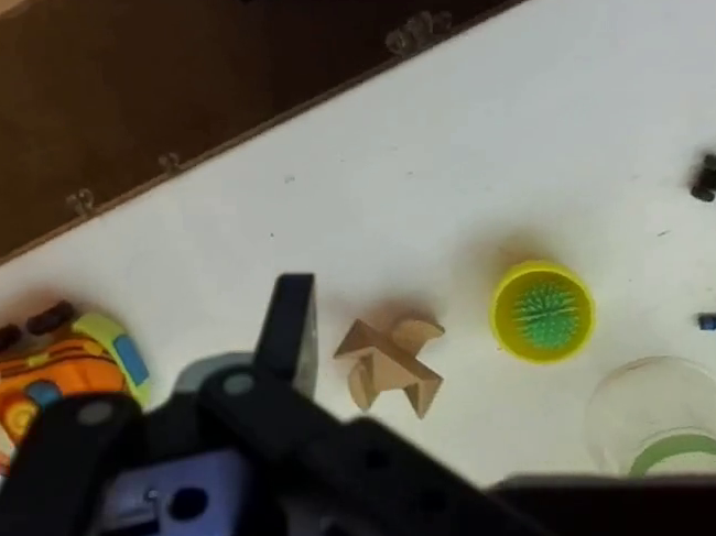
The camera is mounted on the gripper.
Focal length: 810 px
How much jaw opening does the yellow cup require? (in m)
Answer: ~0.057 metres.
Straight-line distance, the yellow cup @ (542, 313) to the car @ (44, 381)? (in m)
Answer: ~0.288 metres.
Distance of the car from the lens? (in m)
Answer: ~0.467 metres.
How far from the camera would you say the yellow cup is? (in m)
Answer: ~0.449 metres.
